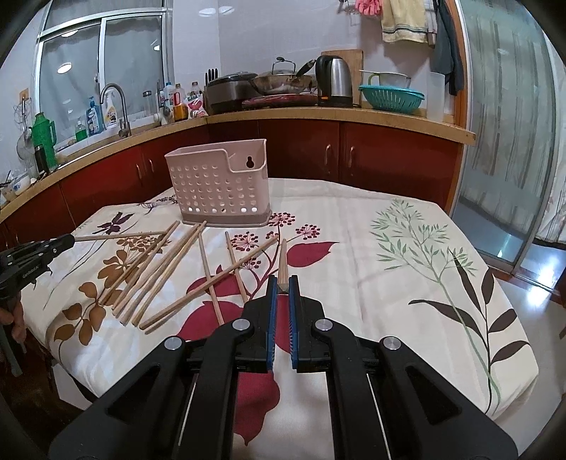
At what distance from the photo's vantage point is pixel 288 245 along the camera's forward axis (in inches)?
13.43

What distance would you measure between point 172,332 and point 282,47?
1.554m

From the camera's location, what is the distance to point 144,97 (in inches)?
44.36

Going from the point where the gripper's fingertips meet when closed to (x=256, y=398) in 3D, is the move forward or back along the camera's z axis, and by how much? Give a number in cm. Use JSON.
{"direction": "forward", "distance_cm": 2.1}

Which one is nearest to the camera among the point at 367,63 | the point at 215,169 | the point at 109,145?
the point at 215,169

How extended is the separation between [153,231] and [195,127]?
763 millimetres

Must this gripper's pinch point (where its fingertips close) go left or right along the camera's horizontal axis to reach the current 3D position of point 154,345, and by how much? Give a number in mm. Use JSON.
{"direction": "left", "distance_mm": 149}

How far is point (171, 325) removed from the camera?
21.6cm

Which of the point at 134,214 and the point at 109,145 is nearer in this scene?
the point at 134,214

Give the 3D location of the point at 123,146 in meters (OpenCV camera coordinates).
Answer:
(-0.663, -0.338, 0.675)

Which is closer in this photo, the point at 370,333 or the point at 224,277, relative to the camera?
the point at 370,333

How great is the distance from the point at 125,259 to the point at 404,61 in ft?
4.374

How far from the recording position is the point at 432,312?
0.676 feet

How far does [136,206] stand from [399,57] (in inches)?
51.32

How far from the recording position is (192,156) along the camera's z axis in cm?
33.0

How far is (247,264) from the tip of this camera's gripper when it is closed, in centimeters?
18.8

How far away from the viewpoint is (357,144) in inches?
24.12

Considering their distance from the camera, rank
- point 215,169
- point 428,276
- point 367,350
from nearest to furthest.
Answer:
point 367,350 < point 428,276 < point 215,169

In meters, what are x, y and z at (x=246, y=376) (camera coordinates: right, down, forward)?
(-0.036, 0.140, 0.170)

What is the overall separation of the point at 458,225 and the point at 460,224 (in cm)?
2.2

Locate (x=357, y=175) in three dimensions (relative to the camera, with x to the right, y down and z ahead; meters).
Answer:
(0.239, -0.170, 0.665)

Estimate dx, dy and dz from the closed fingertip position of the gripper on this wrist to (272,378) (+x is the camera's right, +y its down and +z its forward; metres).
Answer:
(-0.011, 0.103, 0.039)

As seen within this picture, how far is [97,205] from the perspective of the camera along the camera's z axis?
0.654m

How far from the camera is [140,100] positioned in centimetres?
114.9

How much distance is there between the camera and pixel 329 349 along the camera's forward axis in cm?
6.9

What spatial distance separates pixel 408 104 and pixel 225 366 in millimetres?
979
